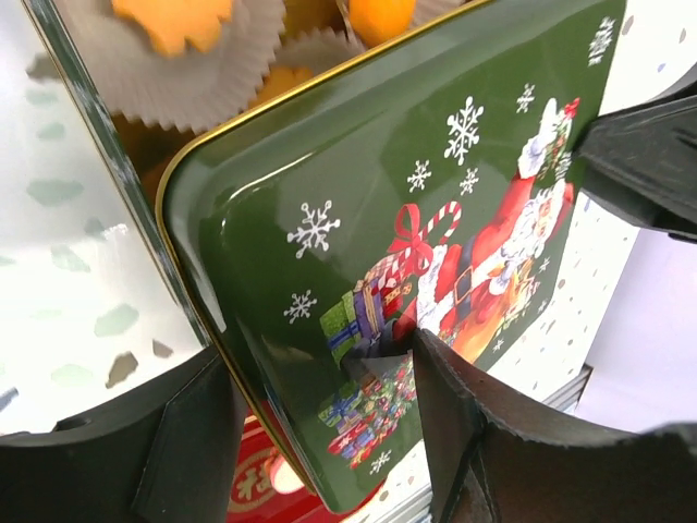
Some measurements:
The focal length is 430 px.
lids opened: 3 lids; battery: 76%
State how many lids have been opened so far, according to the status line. So far, 3 lids have been opened.
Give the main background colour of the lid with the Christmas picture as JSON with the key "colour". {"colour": "green"}
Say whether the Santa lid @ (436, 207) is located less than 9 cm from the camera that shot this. no
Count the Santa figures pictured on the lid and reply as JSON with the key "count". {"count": 1}
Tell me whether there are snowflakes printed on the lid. Yes, there are.
